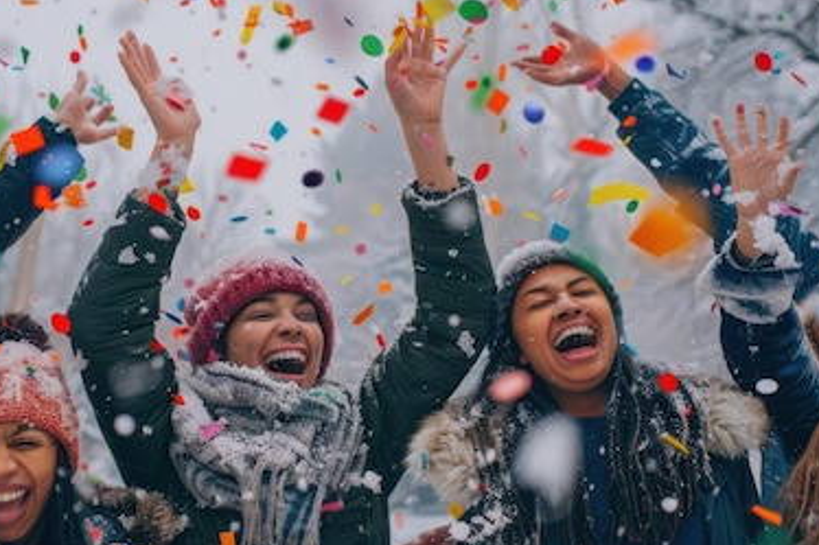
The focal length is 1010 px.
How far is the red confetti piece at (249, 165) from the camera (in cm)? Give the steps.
Opposite edges: (227, 162), (264, 173)
Real span ~ 16.0 cm
Span in the image = sqrt((264 - 227)**2 + (173 - 162)**2) = 39 px
Distance from the camera = focal length * real span / span in the image = 1010 * 16.0 / 39 = 414.4 cm
